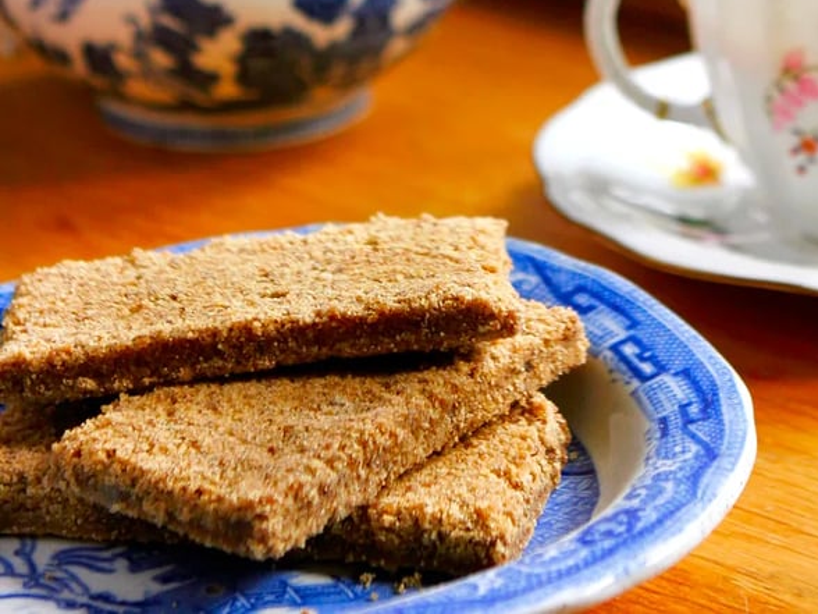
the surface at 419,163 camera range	62.3 centimeters
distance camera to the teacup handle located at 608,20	59.0 centimeters
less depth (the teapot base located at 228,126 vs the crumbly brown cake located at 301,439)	The crumbly brown cake
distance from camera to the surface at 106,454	45.7 centimeters
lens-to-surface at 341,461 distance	45.4 centimeters
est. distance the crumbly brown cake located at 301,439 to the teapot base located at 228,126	18.6 centimeters
